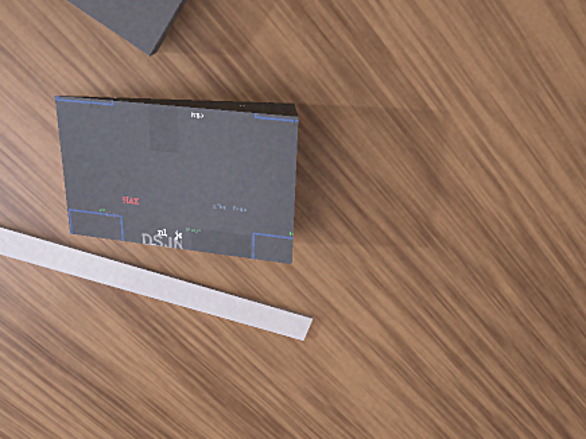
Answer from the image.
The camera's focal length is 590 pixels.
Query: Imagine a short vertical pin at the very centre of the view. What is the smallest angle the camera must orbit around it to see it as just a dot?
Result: 21 degrees
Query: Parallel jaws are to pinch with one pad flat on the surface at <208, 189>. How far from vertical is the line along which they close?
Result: 16 degrees
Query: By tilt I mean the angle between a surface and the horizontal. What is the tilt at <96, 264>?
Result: 1 degree
